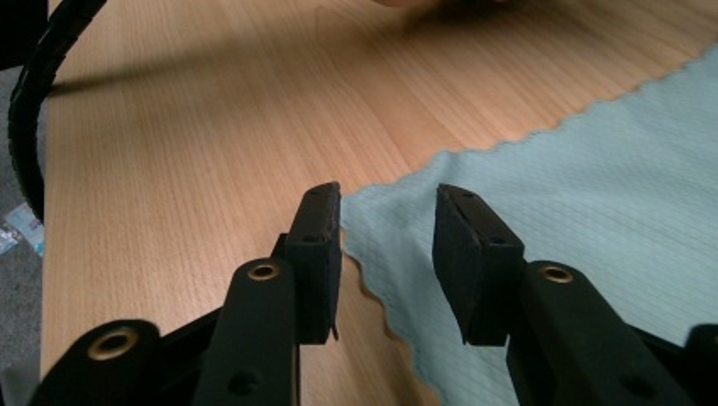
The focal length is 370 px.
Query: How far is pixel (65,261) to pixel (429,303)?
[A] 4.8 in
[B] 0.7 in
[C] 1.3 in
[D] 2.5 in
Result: A
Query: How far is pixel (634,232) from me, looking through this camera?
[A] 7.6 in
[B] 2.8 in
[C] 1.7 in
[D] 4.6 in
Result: D
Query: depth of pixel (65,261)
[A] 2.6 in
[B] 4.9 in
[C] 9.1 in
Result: B
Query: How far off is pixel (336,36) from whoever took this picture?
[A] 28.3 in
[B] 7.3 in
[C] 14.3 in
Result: B
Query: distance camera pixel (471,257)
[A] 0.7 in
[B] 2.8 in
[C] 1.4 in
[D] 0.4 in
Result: B
